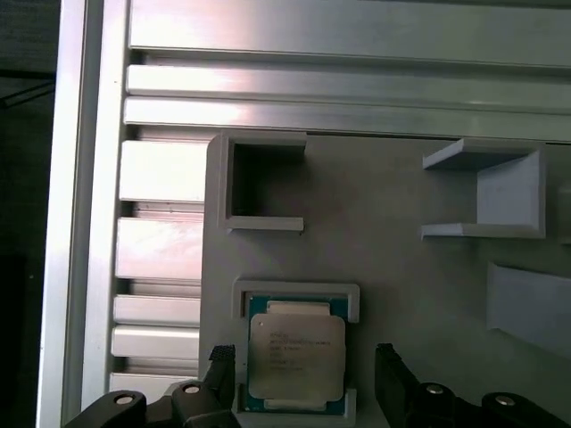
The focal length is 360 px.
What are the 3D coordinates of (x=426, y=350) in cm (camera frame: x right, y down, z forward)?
(7.0, 6.5, 17.2)

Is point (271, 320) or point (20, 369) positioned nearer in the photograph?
point (271, 320)

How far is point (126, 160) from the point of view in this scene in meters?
0.183

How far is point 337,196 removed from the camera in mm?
174

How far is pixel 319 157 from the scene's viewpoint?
175 millimetres

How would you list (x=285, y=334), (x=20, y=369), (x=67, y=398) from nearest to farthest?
(x=285, y=334) → (x=67, y=398) → (x=20, y=369)

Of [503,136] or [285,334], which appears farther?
[503,136]

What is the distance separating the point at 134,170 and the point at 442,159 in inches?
5.88

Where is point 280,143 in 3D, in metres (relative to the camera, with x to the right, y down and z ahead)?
(-0.001, -0.029, 0.140)

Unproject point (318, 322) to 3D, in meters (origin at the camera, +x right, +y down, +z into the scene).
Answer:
(0.016, 0.047, 0.158)

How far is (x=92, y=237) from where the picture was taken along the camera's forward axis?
182 mm

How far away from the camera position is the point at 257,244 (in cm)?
17.3

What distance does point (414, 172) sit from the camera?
0.574ft

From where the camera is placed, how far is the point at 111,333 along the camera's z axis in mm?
181

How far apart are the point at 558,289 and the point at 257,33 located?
17.8cm

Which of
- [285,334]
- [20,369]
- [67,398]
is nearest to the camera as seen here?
[285,334]

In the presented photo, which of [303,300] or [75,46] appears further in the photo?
[75,46]

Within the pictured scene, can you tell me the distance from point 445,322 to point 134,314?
0.513 ft

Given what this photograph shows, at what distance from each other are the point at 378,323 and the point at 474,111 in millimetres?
119

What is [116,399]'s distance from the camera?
103 millimetres

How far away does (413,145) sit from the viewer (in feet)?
0.576

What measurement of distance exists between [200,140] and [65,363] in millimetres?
134

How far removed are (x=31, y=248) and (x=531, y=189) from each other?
122.5 cm
